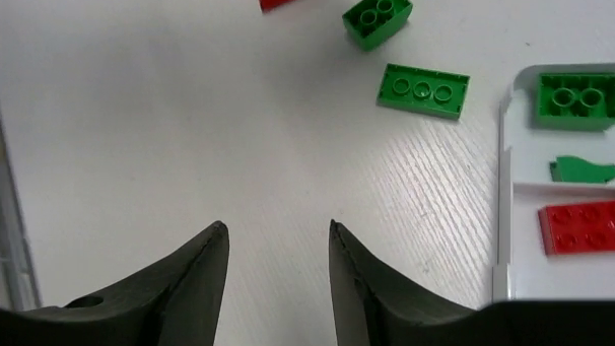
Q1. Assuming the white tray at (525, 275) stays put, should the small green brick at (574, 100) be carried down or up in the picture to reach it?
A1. down

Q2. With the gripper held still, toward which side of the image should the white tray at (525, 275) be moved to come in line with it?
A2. left

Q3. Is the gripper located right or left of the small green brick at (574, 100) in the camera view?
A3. left

